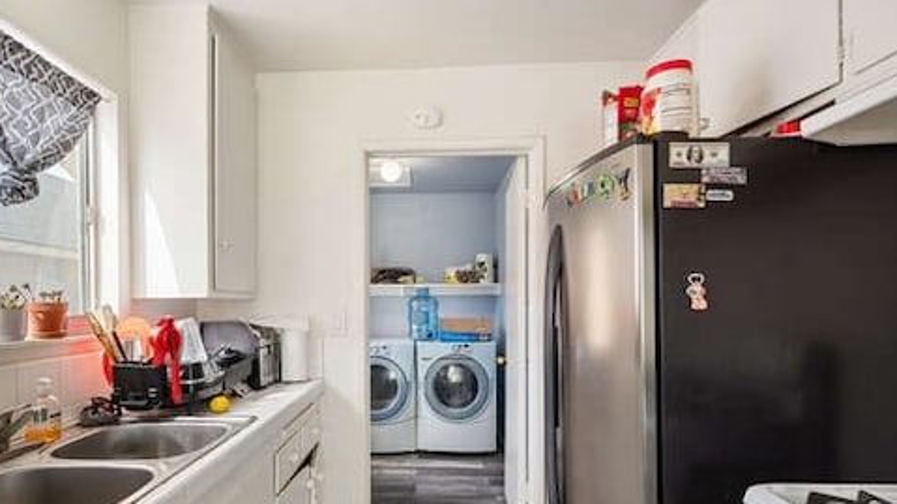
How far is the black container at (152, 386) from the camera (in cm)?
162.0
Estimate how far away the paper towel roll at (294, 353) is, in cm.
239.6
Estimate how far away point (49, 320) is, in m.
1.509
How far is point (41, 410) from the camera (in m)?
1.389
